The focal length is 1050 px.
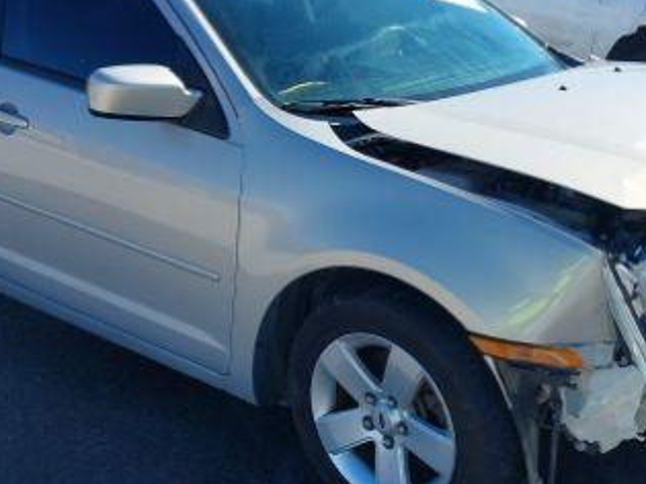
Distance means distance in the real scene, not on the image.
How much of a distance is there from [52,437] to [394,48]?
1.83 meters

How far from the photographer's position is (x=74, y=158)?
3.59 metres

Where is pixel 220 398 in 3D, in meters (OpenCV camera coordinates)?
(-0.39, 0.59, 3.95)

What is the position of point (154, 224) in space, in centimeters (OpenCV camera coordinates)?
(-54, -6, 340)

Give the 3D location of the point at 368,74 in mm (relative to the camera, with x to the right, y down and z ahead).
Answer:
(152, -563, 3571)

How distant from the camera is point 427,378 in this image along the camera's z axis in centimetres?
291

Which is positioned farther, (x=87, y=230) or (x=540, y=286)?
(x=87, y=230)

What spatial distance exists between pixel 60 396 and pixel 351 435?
1.33 metres

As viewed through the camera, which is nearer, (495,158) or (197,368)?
(495,158)

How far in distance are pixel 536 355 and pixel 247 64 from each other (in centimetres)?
134

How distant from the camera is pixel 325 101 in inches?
132

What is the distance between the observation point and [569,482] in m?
3.43

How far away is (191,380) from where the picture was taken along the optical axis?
161 inches

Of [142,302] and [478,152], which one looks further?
[142,302]

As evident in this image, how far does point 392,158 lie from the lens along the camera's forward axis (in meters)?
3.13

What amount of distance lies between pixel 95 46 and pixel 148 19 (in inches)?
9.8

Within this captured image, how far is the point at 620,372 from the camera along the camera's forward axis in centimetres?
270

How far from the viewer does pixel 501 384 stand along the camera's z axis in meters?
2.78

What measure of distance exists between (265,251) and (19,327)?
1831 millimetres

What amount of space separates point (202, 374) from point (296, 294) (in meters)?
0.51

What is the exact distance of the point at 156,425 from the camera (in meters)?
3.75
